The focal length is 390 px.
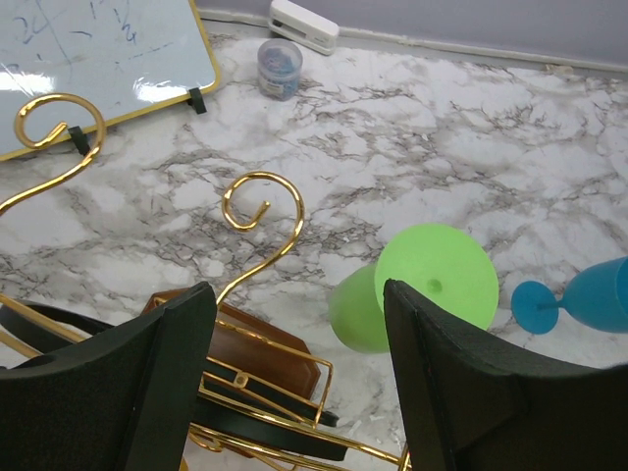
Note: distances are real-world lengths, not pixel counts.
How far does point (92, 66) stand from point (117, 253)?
21.7 cm

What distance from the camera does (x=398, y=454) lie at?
45.5cm

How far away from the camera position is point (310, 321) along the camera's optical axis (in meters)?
0.474

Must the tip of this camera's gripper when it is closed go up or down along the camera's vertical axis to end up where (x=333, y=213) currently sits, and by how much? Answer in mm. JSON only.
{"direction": "up", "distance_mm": 55}

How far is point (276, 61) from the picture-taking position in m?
0.497

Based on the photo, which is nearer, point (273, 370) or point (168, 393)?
point (168, 393)

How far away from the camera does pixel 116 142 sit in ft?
1.581

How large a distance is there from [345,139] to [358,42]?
0.173 m

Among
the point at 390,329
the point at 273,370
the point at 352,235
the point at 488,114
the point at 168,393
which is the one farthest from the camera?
the point at 488,114

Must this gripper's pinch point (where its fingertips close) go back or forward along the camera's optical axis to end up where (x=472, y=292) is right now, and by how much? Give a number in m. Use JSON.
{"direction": "forward", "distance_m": 0.077}

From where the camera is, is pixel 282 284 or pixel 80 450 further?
pixel 282 284

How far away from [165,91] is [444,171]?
395 mm

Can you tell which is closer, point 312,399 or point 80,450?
point 80,450

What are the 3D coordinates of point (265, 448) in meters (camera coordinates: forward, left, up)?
(0.177, 0.024, -0.096)

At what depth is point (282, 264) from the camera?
485 mm

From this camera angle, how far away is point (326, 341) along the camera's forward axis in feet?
1.547

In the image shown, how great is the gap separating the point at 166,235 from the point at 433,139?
40.0 centimetres

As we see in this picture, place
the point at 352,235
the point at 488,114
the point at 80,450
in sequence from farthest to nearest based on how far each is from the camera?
1. the point at 488,114
2. the point at 352,235
3. the point at 80,450

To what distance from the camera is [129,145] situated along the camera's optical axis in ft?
1.589

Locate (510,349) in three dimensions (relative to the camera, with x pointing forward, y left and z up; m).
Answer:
(0.081, -0.041, -0.023)

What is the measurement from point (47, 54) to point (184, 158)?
17.7 centimetres

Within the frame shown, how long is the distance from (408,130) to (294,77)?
18.4cm

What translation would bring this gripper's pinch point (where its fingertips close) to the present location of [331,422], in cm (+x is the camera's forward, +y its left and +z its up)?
(22.7, -2.1, -16.0)

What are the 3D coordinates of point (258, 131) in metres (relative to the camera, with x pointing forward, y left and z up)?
(0.523, 0.080, 0.148)

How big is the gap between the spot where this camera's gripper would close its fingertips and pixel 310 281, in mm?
339

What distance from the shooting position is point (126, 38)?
44.4 cm

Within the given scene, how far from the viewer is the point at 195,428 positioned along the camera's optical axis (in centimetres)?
16.8
